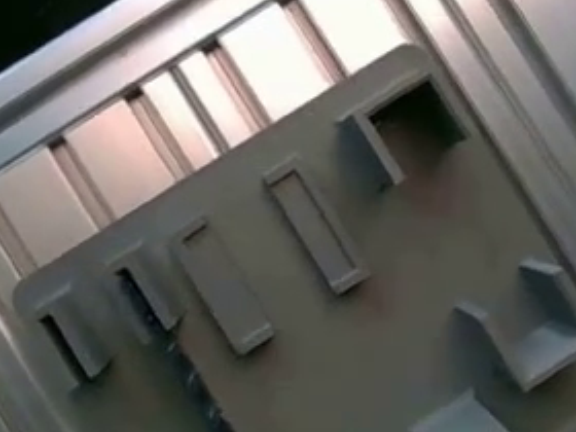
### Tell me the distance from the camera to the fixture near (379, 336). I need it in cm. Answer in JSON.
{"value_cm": 35}

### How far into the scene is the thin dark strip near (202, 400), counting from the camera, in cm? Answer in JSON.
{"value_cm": 35}

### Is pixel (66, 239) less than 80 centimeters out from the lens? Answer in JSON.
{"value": true}

